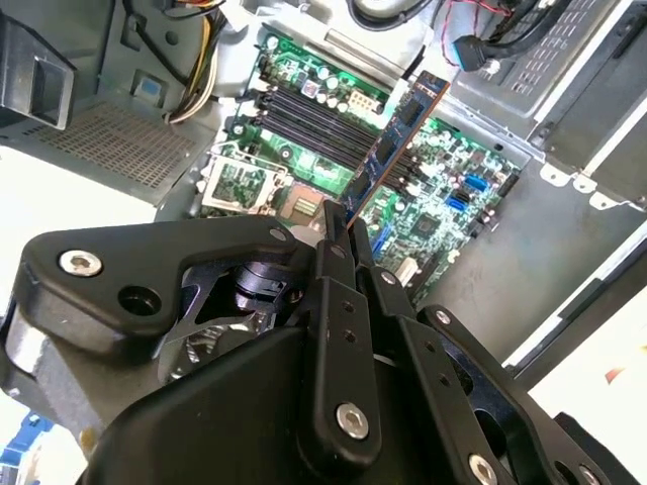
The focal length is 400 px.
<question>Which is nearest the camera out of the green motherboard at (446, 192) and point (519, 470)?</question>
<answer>point (519, 470)</answer>
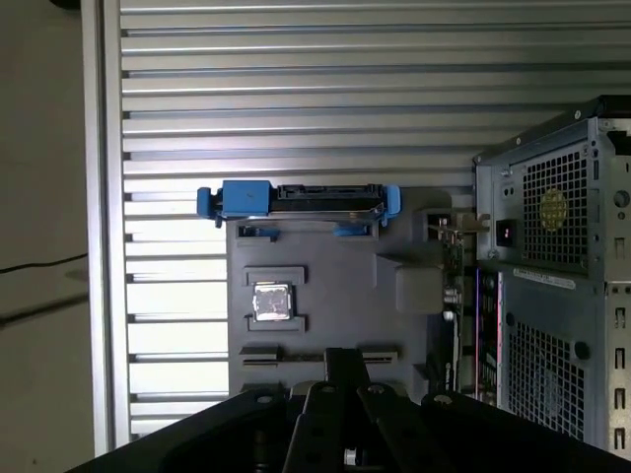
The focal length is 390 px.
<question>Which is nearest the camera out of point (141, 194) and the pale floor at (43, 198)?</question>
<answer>point (141, 194)</answer>
